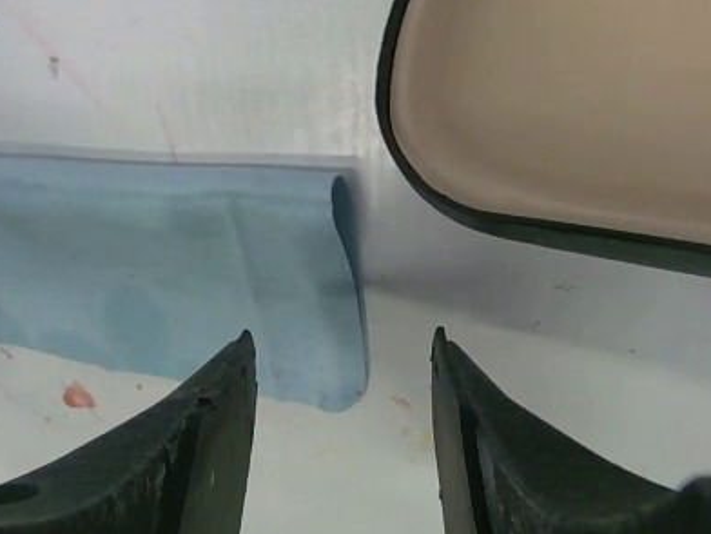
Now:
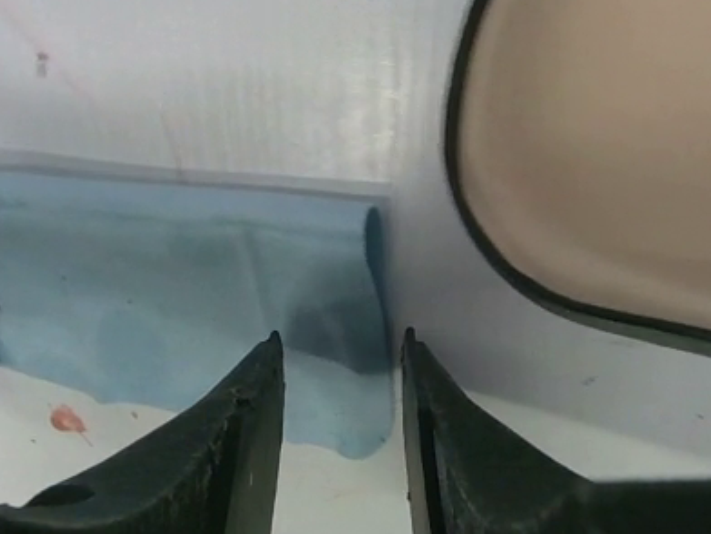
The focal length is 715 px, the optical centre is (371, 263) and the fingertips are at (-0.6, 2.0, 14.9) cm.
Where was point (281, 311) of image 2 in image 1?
[265, 274]
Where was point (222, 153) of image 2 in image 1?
[210, 137]
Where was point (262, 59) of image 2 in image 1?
[241, 53]
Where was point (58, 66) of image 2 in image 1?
[68, 67]
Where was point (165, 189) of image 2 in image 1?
[160, 169]
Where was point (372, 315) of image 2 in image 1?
[343, 271]
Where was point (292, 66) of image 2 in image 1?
[267, 58]
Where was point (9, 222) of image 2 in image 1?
[20, 202]
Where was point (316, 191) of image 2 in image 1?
[291, 166]
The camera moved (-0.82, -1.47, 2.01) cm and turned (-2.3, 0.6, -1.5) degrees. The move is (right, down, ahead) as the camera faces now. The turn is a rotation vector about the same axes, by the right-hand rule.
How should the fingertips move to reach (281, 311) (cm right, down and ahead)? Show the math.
Same point in image 1: (265, 274)
Lens distortion: small
Without the rotation = (265, 274) rotated by (2.3, -0.6, 1.5) degrees = (257, 242)
Disparity in y = 242 - 311 = -69 px
Pixels from centre = 242 - 263 = -21 px
Depth = (focal length * move down - pixels from centre * move ahead) / disparity = (715 * (-1.47) - (-21) * 2.01) / (-69) = (-1051.05 - (-42.21)) / (-69) = -1008.84 / (-69) = 14.6 cm
Right of the camera = (x - centre x) * depth / focal length = (281 - 371) * 14.6 / 715 = -1.8 cm
Down from the camera = (y - centre y) * depth / focal length = (311 - 263) * 14.6 / 715 = 1.0 cm
Offset = (right, down, depth) - fingertips = (-1.8, 1.0, 14.6) - (-0.6, 2.0, 14.9) = (-1.2, -1.0, -0.3) cm
Between the fingers? maybe
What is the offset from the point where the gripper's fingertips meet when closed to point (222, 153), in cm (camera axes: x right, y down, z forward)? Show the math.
Same point in image 1: (210, 137)
Lens distortion: small
Without the rotation = (210, 137) rotated by (2.3, -0.6, 1.5) degrees = (205, 103)
Disparity in y = 103 - 153 = -50 px
Pixels from centre = 103 - 263 = -160 px
Depth = (focal length * move down - pixels from centre * move ahead) / disparity = (715 * (-1.47) - (-160) * 2.01) / (-50) = (-1051.05 - (-321.6)) / (-50) = -729.45 / (-50) = 14.6 cm
Right of the camera = (x - centre x) * depth / focal length = (222 - 371) * 14.6 / 715 = -3.0 cm
Down from the camera = (y - centre y) * depth / focal length = (153 - 263) * 14.6 / 715 = -2.2 cm
Offset = (right, down, depth) - fingertips = (-3.0, -2.2, 14.6) - (-0.6, 2.0, 14.9) = (-2.4, -4.2, -0.3) cm
Between the fingers? no
